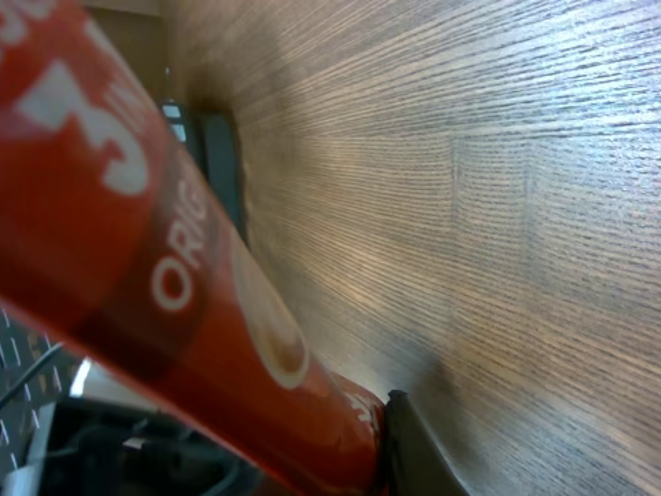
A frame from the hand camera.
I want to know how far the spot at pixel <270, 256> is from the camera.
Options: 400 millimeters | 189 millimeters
400 millimeters
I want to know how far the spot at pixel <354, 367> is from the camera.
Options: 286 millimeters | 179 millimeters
286 millimeters
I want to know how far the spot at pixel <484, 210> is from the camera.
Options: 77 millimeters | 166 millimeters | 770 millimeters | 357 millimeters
166 millimeters
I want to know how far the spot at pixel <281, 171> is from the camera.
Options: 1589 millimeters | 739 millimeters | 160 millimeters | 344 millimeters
344 millimeters
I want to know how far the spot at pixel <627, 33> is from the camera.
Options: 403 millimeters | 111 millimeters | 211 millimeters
111 millimeters
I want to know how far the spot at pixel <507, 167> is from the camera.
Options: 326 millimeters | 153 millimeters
153 millimeters
